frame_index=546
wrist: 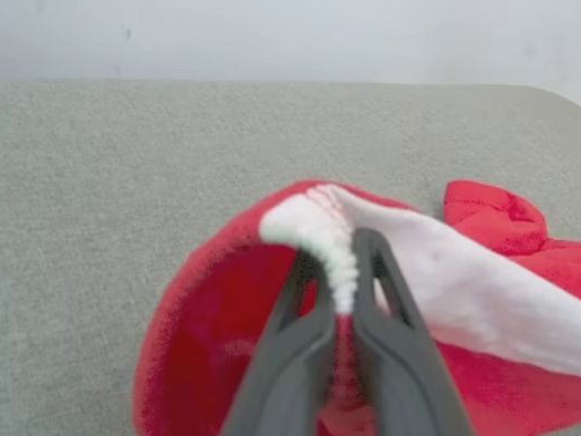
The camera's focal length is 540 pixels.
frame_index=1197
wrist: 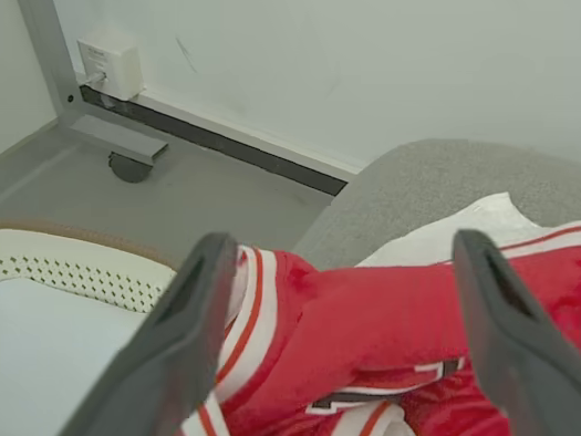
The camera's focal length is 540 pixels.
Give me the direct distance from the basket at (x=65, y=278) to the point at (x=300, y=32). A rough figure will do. 41 cm
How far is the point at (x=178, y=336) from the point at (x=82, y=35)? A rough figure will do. 92 cm
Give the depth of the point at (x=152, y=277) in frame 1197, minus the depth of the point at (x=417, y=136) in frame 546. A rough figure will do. 16 cm
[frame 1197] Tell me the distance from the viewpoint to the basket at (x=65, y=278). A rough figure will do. 63 cm
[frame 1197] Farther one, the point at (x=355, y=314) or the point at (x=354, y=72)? The point at (x=354, y=72)
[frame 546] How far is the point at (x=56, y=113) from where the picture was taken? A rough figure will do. 33 cm
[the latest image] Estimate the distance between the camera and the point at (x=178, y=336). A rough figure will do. 8 cm
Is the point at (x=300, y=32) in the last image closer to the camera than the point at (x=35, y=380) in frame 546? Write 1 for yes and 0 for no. 0
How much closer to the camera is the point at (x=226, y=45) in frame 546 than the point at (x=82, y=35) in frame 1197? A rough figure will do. 19 cm
